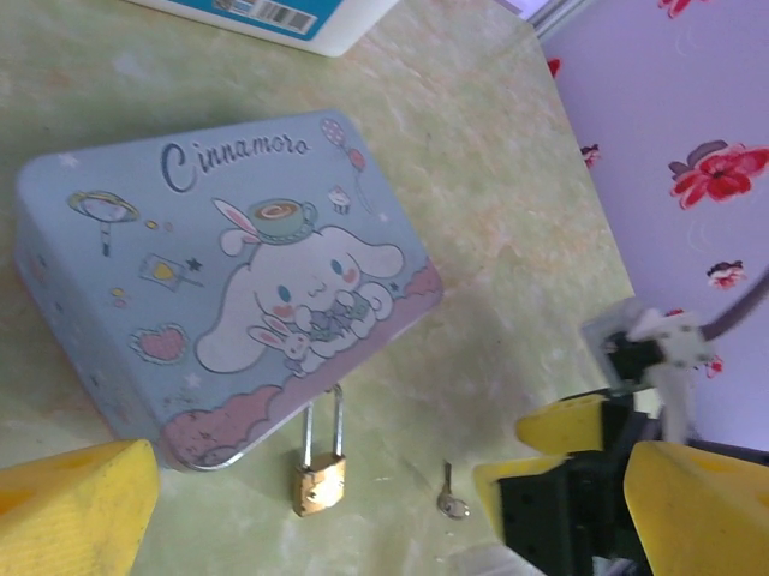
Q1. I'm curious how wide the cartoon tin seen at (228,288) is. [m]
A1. 0.128 metres

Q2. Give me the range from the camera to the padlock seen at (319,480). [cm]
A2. 25.1 centimetres

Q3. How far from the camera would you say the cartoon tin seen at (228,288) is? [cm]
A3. 19.4 centimetres

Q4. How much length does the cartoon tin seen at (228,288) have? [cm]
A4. 18.1 centimetres

